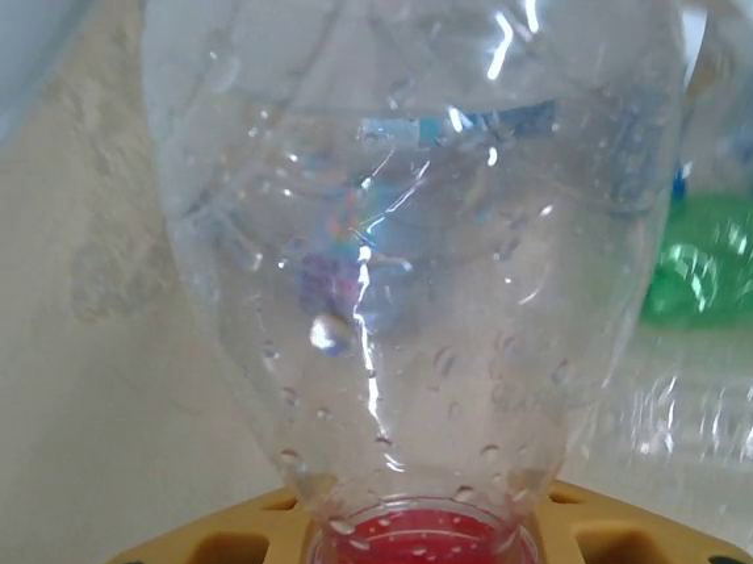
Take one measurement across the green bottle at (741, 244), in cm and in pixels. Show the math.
Real size ≈ 4.9 cm
Endpoints: (741, 199), (741, 324)
Size in the image = 324 - 199 = 125 px
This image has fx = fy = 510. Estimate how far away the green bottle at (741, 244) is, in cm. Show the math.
Distance from the camera = focal length · real size / size in the image = 510 · 4.9 / 125 = 20.0 cm
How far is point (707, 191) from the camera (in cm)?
22.8
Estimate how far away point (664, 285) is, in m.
0.204
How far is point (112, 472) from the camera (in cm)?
27.1
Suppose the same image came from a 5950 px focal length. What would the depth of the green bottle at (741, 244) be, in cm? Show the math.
Distance from the camera = focal length · real size / size in the image = 5950 · 4.9 / 125 = 233.2 cm
